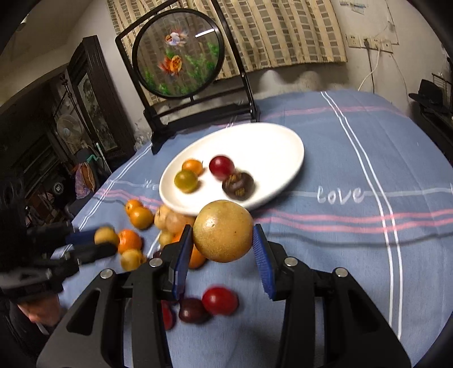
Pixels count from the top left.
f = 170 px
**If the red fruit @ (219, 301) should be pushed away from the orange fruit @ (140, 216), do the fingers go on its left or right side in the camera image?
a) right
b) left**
b

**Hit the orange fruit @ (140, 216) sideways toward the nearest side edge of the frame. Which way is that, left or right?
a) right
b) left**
b

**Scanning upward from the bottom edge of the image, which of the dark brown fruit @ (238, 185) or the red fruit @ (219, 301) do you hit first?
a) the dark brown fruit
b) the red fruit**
b

